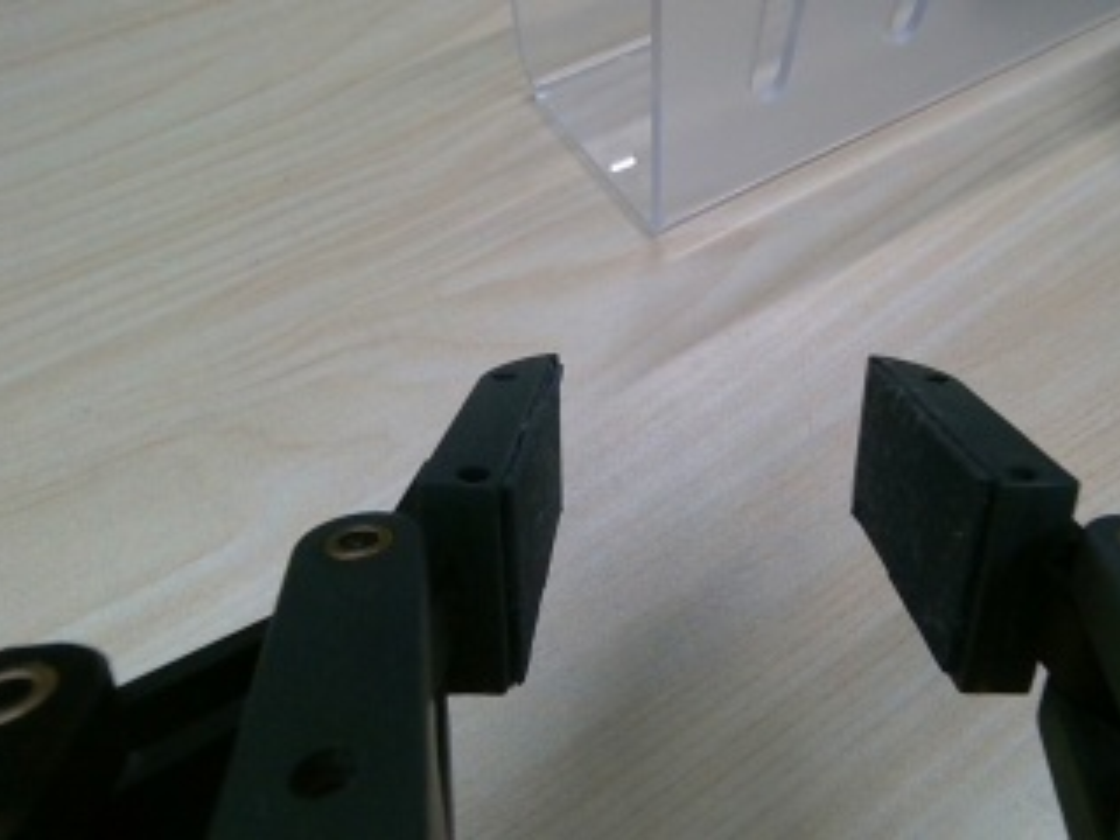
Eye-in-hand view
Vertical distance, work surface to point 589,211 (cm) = 0.0
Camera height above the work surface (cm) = 13.4
